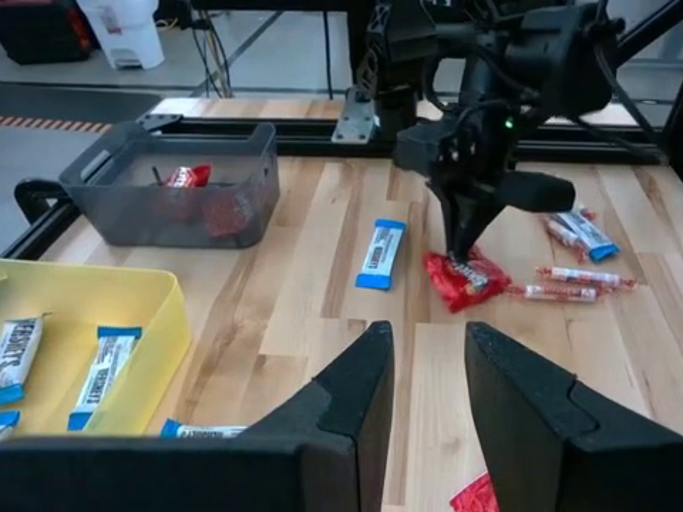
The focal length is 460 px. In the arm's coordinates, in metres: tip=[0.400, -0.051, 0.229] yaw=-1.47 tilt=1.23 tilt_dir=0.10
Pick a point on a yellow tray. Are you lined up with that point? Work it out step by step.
Yellow tray: at (6, 289)
Going straight down, the gripper lands: below the picture
Offset right in the picture ~ -0.343 m
Offset up in the picture ~ 0.217 m
Picture right, in the arm's axes = (cos(yaw), sin(yaw)) = (cos(-1.47), sin(-1.47)) = (0.101, -0.995)
Picture up, in the arm's axes = (-sin(yaw), cos(yaw)) = (0.995, 0.101)
Move = offset right * picture right + offset up * picture up = -0.343 * (0.101, -0.995) + 0.217 * (0.995, 0.101) = (0.181, 0.363) m
New position = tip + move = (0.400, -0.051) + (0.181, 0.363) = (0.581, 0.312) m
Length of the move = sqrt(0.181**2 + 0.363**2) = 0.406 m
Lined up (within 0.02 m)? 0.406 >= 0.02, so no
